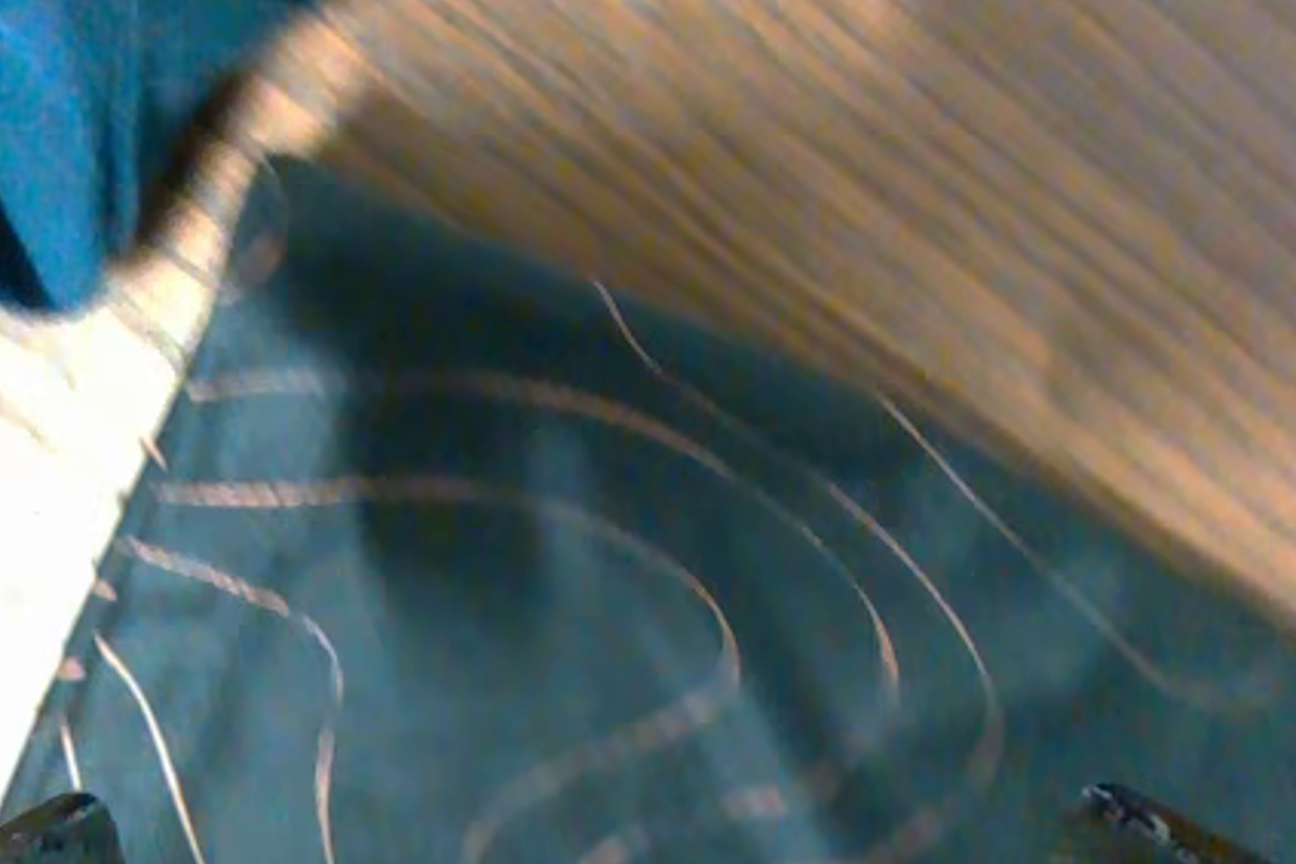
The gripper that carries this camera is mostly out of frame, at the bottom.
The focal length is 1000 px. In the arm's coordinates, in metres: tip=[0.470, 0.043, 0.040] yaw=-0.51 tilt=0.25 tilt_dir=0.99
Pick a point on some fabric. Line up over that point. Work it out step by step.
Fabric: at (605, 687)
Going straight down, the gripper lands at: (578, 661)
Offset right in the picture ≈ 0.003 m
Offset up in the picture ≈ -0.004 m
Picture right, in the arm's axes = (cos(yaw), sin(yaw)) = (cos(-0.51), sin(-0.51)) = (0.873, -0.488)
Picture up, in the arm's axes = (-sin(yaw), cos(yaw)) = (0.488, 0.873)
Move = offset right × picture right + offset up × picture up = 0.003 × (0.873, -0.488) + (-0.004) × (0.488, 0.873) = (0.001, -0.005) m
New position = tip + move = (0.470, 0.043) + (0.001, -0.005) = (0.471, 0.038) m
Length of the move = √(0.001² + (-0.005)²) = 0.005 m
Already lined up (within 0.02 m)? 0.005 < 0.02, so yes
